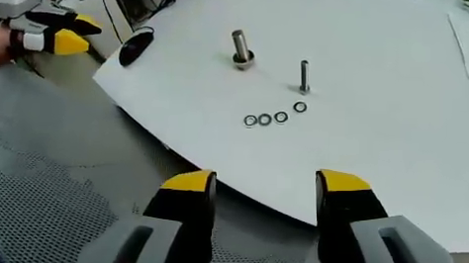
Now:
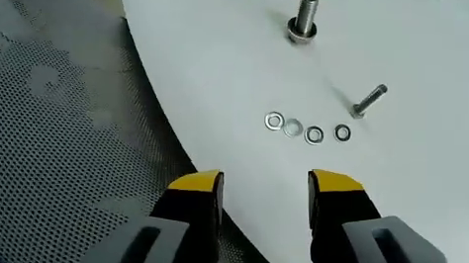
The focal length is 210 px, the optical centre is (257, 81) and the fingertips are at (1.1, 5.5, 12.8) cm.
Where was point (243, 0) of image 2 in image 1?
[198, 57]
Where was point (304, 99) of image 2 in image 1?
[262, 98]
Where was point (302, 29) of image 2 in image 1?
[243, 57]
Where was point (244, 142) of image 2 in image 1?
[236, 143]
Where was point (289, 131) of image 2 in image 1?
[262, 122]
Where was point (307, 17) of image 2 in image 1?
[242, 48]
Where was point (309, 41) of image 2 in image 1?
[252, 62]
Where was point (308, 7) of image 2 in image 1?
[239, 41]
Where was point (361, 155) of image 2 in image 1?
[321, 114]
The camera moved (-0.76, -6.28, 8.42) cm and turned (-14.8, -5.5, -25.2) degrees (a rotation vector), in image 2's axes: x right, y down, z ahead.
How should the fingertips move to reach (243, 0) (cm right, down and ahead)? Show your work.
Match in image 1: (198, 57)
Lens distortion: too large to triangulate
Depth ≈ 29.4 cm
Right of the camera ≈ -2.0 cm
Down from the camera ≈ -12.0 cm
From the fingertips = (right, down, depth) - fingertips = (-2.0, -12.0, 29.4) - (1.1, 5.5, 12.8) = (-3.1, -17.5, 16.6) cm
Between the fingers? no
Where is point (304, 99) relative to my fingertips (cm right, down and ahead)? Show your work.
Match in image 1: (262, 98)
Lens distortion: small
Without the rotation = (262, 98) rotated by (14.8, 5.5, 25.2) degrees = (286, 50)
Parallax in y = 50 - 99 = -49 px
Pixels from centre = 50 - 81 = -31 px
Depth = (focal length · move down - pixels from centre · move ahead) / parallax = (210 · (-6.28) - (-31) · 8.42) / (-49) = (-1318.8 - (-261.02)) / (-49) = -1057.78 / (-49) = 21.6 cm
Right of the camera = (x - centre x) · depth / focal length = (304 - 257) · 21.6 / 210 = 4.8 cm
Down from the camera = (y - centre y) · depth / focal length = (99 - 81) · 21.6 / 210 = 1.9 cm
From the fingertips = (right, down, depth) - fingertips = (4.8, 1.9, 21.6) - (1.1, 5.5, 12.8) = (3.7, -3.6, 8.8) cm
Between the fingers? no
